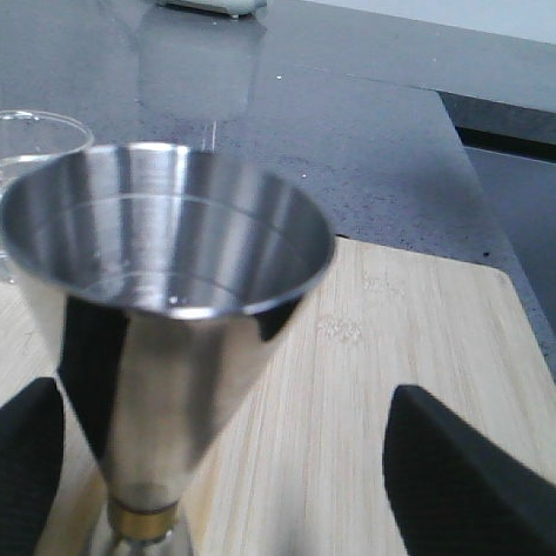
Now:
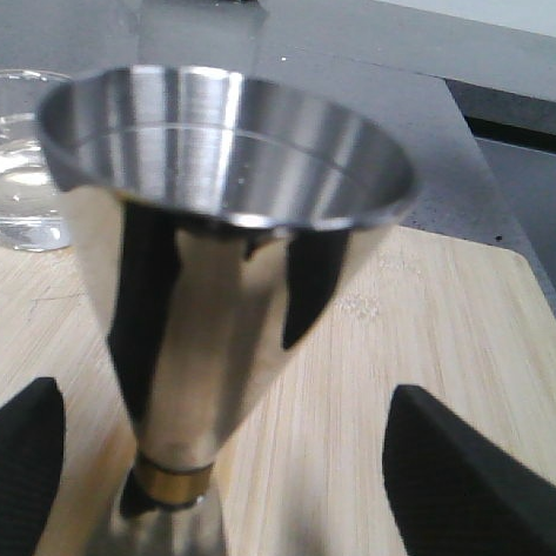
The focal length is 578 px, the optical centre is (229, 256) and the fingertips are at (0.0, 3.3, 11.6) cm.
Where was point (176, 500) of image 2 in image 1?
[147, 535]
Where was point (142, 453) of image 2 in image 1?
[112, 495]
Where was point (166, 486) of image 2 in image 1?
[135, 524]
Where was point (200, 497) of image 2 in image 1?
[169, 531]
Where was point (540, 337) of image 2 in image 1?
[519, 357]
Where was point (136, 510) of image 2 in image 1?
[111, 544]
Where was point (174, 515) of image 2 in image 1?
[145, 549]
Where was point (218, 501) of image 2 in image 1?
[186, 533]
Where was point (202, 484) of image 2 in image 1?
[170, 520]
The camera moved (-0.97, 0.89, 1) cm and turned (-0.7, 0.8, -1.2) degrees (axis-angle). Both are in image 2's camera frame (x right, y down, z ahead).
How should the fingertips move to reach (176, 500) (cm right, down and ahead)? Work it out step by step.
Same point in image 1: (147, 535)
Lens distortion: small
Corrected for the turn = (147, 535) rotated by (0.7, -0.8, 1.2) degrees = (134, 525)
Disparity in x = 134 - 176 = -42 px
Pixels from centre = 134 - 229 = -95 px
Depth = (focal length × move right - pixels from centre × move ahead) / disparity = (578 × (-0.97) - (-95) × 1) / (-42) = (-560.66 - (-95)) / (-42) = -465.66 / (-42) = 11.1 cm
Right of the camera = (x - centre x) × depth / focal length = (176 - 229) × 11.1 / 578 = -1.0 cm
Down from the camera = (y - centre y) × depth / focal length = (500 - 256) × 11.1 / 578 = 4.7 cm
From the fingertips = (right, down, depth) - fingertips = (-1.0, 4.7, 11.1) - (0.0, 3.3, 11.6) = (-1.0, 1.4, -0.5) cm
Between the fingers? maybe
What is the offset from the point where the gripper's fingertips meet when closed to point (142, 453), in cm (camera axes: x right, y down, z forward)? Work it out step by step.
Same point in image 1: (112, 495)
Lens distortion: small
Corrected for the turn = (112, 495) rotated by (0.7, -0.8, 1.2) degrees = (99, 485)
Disparity in x = 99 - 142 = -43 px
Pixels from centre = 99 - 229 = -130 px
Depth = (focal length × move right - pixels from centre × move ahead) / disparity = (578 × (-0.97) - (-130) × 1) / (-43) = (-560.66 - (-130)) / (-43) = -430.66 / (-43) = 10.0 cm
Right of the camera = (x - centre x) × depth / focal length = (142 - 229) × 10.0 / 578 = -1.5 cm
Down from the camera = (y - centre y) × depth / focal length = (453 - 256) × 10.0 / 578 = 3.4 cm
From the fingertips = (right, down, depth) - fingertips = (-1.5, 3.4, 10.0) - (0.0, 3.3, 11.6) = (-1.5, 0.1, -1.6) cm
Between the fingers? yes
